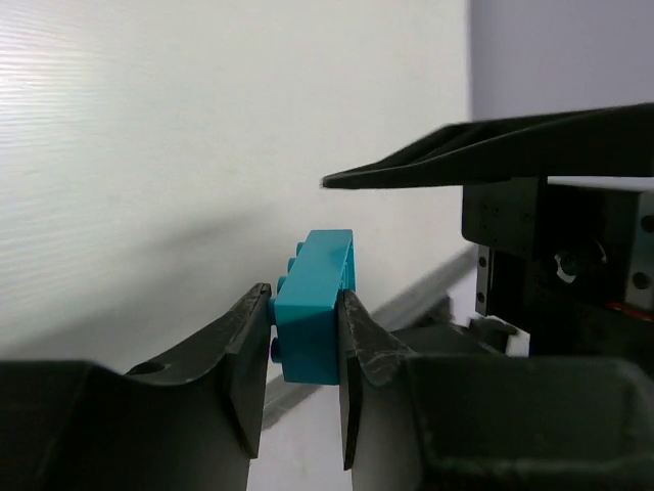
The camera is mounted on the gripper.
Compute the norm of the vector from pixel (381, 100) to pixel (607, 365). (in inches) 20.4 in
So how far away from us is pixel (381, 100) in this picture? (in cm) 50.9 cm
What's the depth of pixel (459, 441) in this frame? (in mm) 31 mm
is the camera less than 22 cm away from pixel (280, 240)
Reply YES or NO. NO
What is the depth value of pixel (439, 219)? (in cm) 67.0 cm
